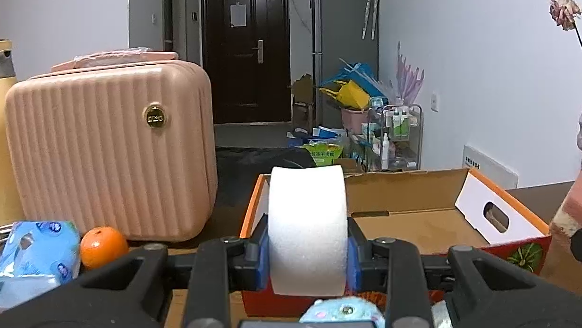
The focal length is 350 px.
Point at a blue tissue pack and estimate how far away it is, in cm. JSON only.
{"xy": [39, 258], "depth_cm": 27.8}
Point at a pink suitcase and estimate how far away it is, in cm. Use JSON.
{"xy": [113, 145], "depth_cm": 38.6}
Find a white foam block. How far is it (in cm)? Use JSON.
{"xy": [307, 201], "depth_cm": 13.0}
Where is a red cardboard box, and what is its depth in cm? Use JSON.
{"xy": [443, 209], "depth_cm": 53.3}
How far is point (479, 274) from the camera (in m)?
0.078
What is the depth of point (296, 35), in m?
4.593
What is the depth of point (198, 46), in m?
4.429
